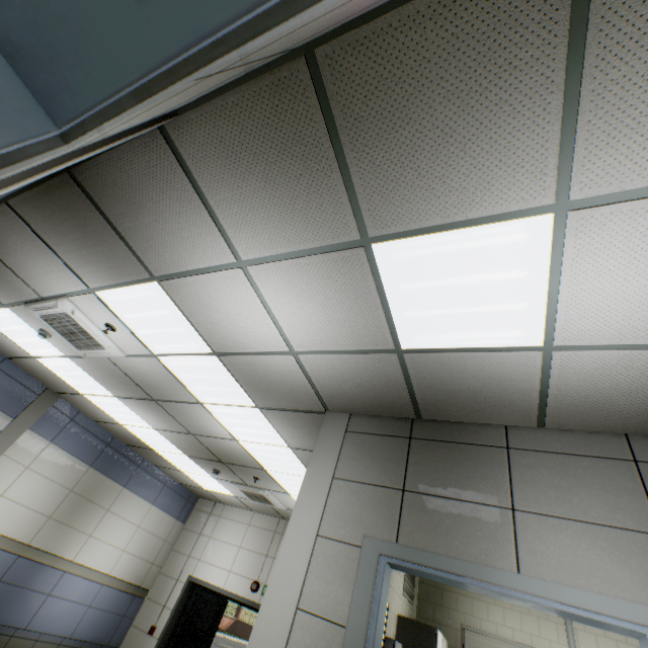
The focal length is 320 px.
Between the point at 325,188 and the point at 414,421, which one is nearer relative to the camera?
the point at 325,188

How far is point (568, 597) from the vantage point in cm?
197

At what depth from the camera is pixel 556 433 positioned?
2686 mm

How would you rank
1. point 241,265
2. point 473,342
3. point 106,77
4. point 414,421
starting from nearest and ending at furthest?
point 106,77 < point 473,342 < point 241,265 < point 414,421

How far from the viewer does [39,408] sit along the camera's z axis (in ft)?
20.1

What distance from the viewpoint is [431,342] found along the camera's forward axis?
2449 mm

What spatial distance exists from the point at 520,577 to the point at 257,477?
4.97 m

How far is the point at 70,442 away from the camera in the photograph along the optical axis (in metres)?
6.56

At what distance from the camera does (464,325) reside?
7.38ft

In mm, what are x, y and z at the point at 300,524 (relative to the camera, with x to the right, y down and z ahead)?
(-208, 1758, 2834)

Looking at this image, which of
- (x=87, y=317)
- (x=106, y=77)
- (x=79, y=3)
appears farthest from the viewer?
(x=87, y=317)

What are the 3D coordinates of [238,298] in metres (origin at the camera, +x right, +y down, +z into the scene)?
(-0.73, -0.22, 2.76)

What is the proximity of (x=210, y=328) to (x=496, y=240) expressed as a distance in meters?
2.57

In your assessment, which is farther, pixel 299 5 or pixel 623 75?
pixel 623 75

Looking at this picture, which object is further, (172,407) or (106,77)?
(172,407)

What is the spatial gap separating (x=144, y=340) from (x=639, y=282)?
170 inches

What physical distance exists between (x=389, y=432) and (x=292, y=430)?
1.55m

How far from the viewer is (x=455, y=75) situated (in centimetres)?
136

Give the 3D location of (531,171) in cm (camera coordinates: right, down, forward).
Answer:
(97, -71, 152)

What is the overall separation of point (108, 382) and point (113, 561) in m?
5.00

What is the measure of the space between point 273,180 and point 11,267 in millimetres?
3520

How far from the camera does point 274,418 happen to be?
4184 mm

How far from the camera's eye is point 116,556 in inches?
285
